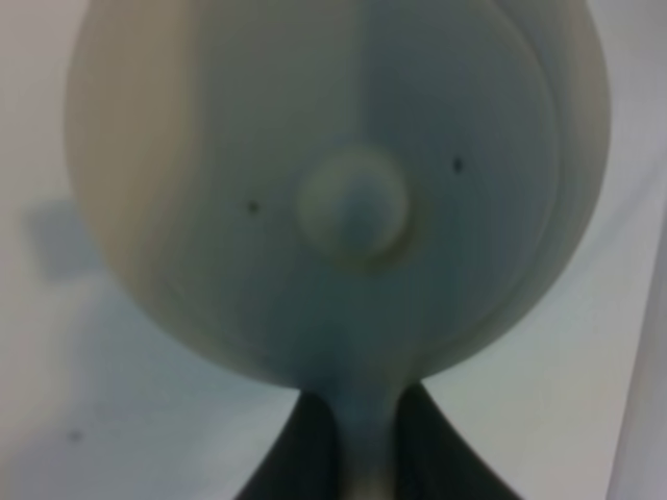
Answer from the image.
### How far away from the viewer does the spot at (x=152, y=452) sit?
22.9 cm.

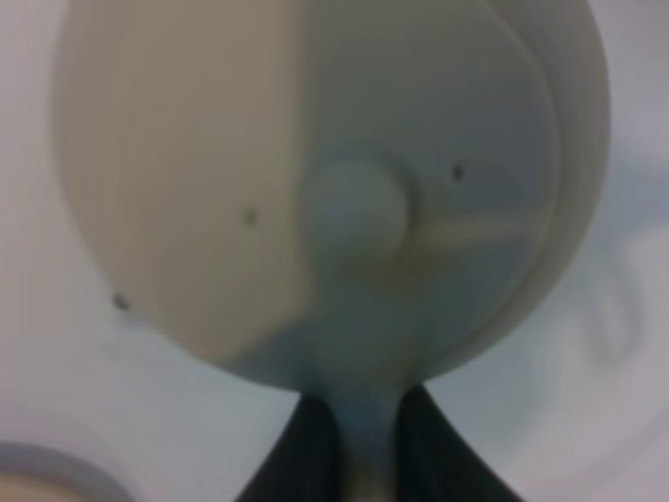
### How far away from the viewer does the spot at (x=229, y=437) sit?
22.0 cm.

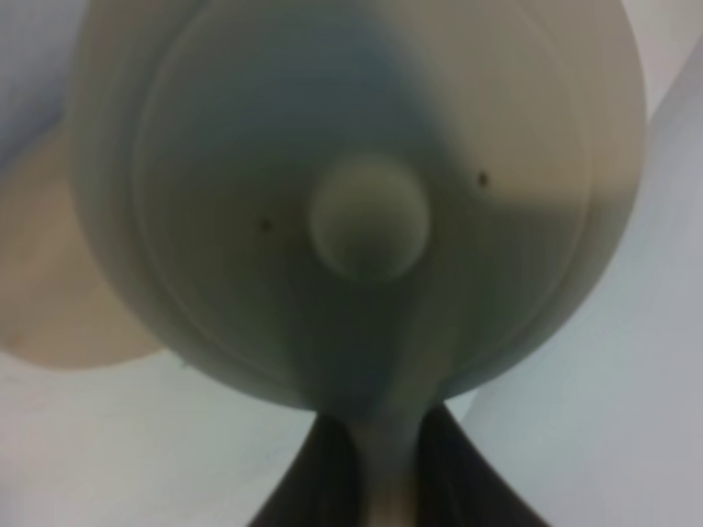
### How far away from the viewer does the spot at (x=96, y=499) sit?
32.2 cm.

